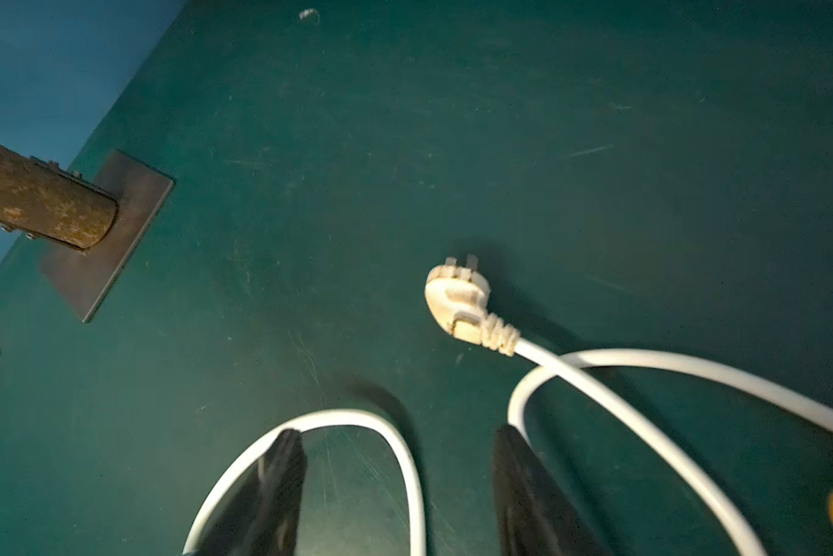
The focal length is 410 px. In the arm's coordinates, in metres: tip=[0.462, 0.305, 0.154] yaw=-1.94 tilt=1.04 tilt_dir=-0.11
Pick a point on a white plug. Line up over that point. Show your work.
White plug: at (456, 286)
Where the gripper would land: (500, 471)
Offset right in the image ≈ -0.008 m
Offset up in the image ≈ 0.083 m
Image right, in the arm's axes = (cos(yaw), sin(yaw)) = (cos(-1.94), sin(-1.94)) = (-0.361, -0.933)
Image up, in the arm's axes = (-sin(yaw), cos(yaw)) = (0.933, -0.361)
Move = offset right × image right + offset up × image up = -0.008 × (-0.361, -0.933) + 0.083 × (0.933, -0.361) = (0.080, -0.022) m
Goal = tip + move = (0.462, 0.305) + (0.080, -0.022) = (0.542, 0.283) m
Length of the move = √(0.080² + (-0.022)²) = 0.083 m
Lined up before the move (within 0.02 m)? 0.083 ≥ 0.02, so no
